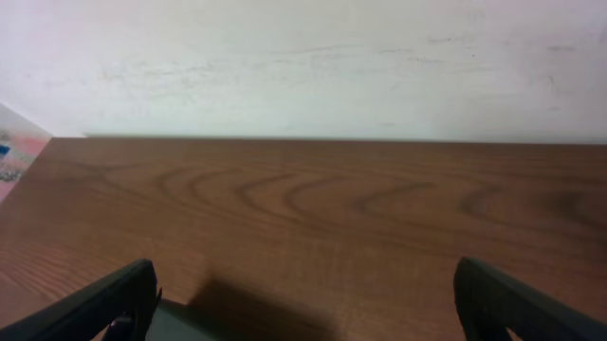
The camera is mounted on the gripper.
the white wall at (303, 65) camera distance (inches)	16.1
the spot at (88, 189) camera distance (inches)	26.6
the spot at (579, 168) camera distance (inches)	13.6
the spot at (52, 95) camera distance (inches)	29.2
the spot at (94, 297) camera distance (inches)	2.8
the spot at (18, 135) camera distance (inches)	39.1
